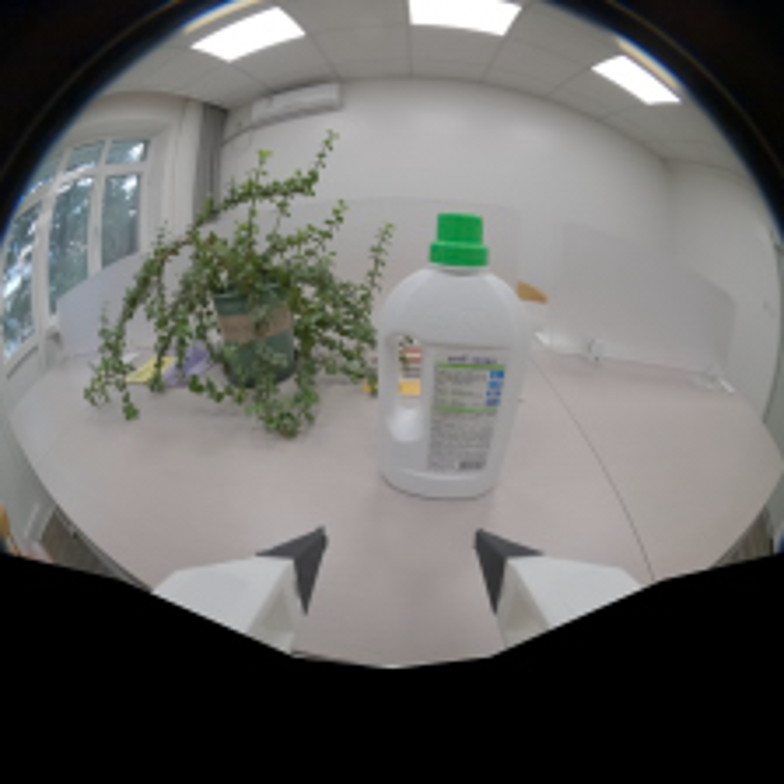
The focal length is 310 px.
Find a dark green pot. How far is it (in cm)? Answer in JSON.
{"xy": [232, 313], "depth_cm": 41.9}
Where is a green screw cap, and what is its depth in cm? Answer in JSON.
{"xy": [460, 243], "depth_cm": 18.9}
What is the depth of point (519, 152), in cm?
157.9
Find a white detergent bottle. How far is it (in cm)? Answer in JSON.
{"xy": [449, 442], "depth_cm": 26.3}
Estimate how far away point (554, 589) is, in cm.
7.3
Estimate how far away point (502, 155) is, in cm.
162.4
